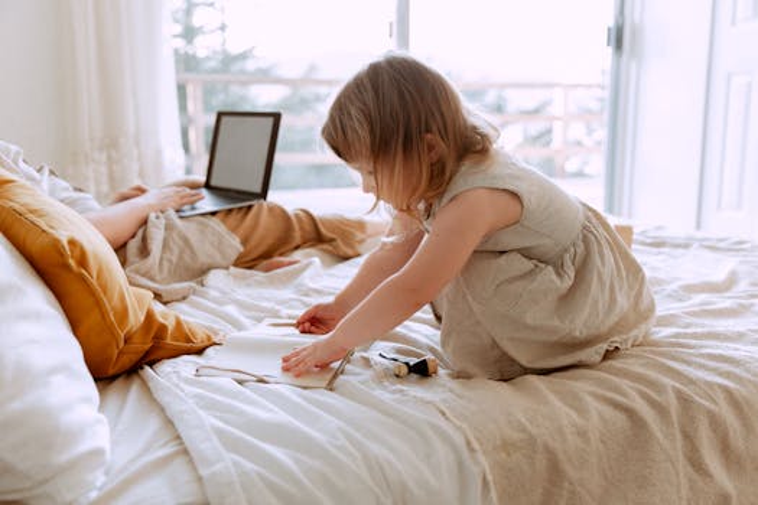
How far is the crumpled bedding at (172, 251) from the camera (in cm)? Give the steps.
Edge pixels: (212, 216), (147, 290)
True span ≈ 21.4 cm
Span in the image = √((212 − 147)² + (290 − 216)²) = 98 px
Focal length ≈ 700 px
Distance from the camera = focal length × true span ÷ span in the image = 700 × 21.4 ÷ 98 = 152.9 cm
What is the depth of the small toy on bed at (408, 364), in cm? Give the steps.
Edge pixels: (378, 356), (437, 362)
True span ≈ 7.8 cm
Span in the image = √((437 − 378)² + (362 − 356)²) = 59 px
Distance from the camera = focal length × true span ÷ span in the image = 700 × 7.8 ÷ 59 = 92.5 cm
